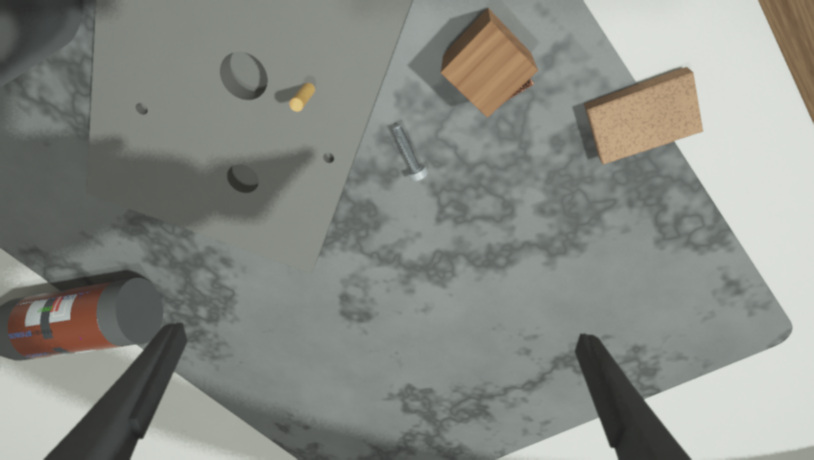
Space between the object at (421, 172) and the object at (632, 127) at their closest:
0.09 meters
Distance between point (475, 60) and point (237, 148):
0.14 meters
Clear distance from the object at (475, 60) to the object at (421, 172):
0.04 meters
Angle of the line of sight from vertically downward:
33 degrees
